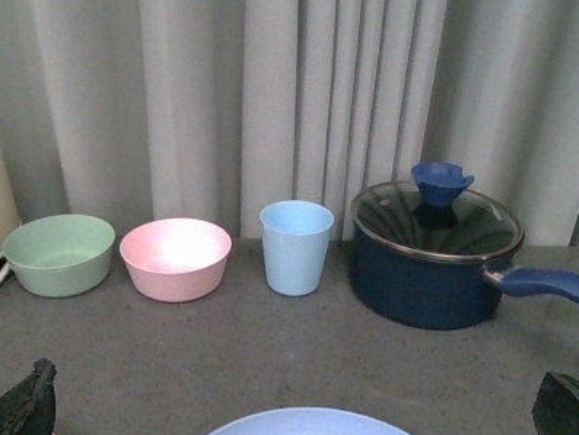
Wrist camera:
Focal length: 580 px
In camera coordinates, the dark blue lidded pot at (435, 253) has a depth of 0.53 m.
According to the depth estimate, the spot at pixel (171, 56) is 0.59 m from the camera.
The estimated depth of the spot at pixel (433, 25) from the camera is 0.60 m.
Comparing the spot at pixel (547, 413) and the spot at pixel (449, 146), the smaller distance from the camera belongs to the spot at pixel (547, 413).
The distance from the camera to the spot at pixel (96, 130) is 0.65 m.
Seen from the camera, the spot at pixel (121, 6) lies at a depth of 0.61 m.
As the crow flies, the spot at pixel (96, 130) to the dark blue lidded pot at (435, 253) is 0.39 m.
